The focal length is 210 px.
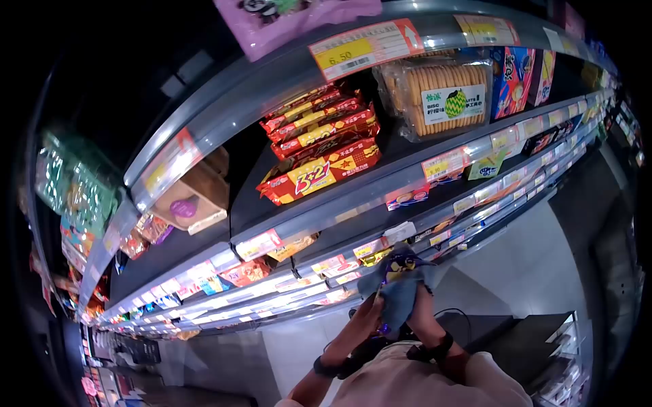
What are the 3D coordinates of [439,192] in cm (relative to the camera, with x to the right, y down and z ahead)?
(29.8, -7.2, 52.8)

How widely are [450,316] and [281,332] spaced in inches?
54.09

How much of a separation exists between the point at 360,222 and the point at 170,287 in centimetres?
56.3

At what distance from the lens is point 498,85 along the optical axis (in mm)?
216

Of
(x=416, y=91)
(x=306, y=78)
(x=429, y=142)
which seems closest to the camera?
(x=306, y=78)

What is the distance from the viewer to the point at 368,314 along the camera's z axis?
358 millimetres

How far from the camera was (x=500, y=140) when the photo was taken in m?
0.280

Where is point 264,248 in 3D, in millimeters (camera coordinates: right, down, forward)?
(-125, 55, 367)

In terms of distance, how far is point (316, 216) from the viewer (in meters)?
0.342

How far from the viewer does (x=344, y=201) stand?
332mm

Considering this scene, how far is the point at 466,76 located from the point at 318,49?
244mm

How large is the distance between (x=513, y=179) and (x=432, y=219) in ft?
1.094

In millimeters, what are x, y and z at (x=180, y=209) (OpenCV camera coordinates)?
(-311, -18, 345)

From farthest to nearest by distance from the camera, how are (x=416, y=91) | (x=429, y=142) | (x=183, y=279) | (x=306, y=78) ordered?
(x=183, y=279), (x=429, y=142), (x=416, y=91), (x=306, y=78)

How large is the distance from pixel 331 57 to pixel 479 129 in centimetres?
30.9

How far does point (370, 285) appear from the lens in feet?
1.436

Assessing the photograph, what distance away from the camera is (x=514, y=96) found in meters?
0.231

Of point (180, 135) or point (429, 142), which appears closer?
point (180, 135)

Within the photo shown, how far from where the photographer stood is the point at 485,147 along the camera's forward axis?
29.0 centimetres

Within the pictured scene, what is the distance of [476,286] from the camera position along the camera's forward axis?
114.5 cm

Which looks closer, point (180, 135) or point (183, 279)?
point (180, 135)

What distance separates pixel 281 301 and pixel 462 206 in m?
0.880
